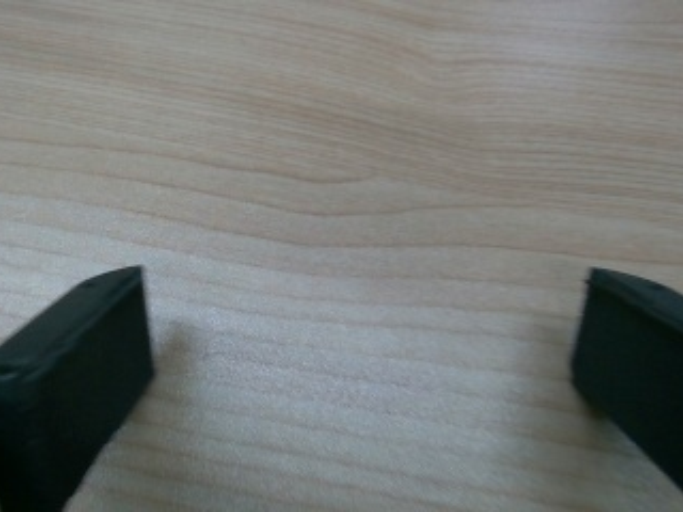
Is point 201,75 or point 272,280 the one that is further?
point 201,75

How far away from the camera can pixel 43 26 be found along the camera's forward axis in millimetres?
143

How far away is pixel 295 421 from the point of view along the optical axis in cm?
9.3

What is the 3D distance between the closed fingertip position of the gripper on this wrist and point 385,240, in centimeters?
1.3

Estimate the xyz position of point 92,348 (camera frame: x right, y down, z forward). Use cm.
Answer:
(-3.5, 1.3, 6.4)

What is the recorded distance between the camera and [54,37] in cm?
14.1

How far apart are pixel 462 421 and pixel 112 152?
0.109m

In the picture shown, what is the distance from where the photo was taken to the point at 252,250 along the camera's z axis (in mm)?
110

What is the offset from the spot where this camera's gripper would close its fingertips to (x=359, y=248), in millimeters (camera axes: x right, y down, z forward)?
(1, -8, -1)

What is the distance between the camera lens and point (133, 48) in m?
0.140

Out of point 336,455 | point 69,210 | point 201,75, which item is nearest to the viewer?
point 336,455

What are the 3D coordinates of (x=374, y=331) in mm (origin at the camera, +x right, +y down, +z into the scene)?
(7, 17, 103)

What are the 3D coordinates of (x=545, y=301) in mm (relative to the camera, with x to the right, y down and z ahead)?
(46, 10, 108)

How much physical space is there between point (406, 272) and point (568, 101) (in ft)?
0.245

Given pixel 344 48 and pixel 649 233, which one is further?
pixel 344 48

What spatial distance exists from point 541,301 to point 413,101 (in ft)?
0.216

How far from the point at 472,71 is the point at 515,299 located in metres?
0.073

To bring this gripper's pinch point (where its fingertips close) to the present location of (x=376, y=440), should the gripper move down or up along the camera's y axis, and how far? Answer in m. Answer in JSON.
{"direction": "down", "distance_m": 0.030}

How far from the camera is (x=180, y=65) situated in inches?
5.40

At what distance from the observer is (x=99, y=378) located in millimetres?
65

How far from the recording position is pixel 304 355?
0.326ft

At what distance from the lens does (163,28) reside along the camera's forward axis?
144 mm

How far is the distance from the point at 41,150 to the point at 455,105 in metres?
0.115

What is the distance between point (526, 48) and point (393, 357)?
108mm

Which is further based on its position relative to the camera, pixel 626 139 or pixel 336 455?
pixel 626 139

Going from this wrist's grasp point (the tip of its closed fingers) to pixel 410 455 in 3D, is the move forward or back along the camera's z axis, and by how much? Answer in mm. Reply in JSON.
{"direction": "back", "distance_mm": 21}

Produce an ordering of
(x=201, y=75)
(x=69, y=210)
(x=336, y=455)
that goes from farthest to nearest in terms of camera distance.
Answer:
(x=201, y=75), (x=69, y=210), (x=336, y=455)
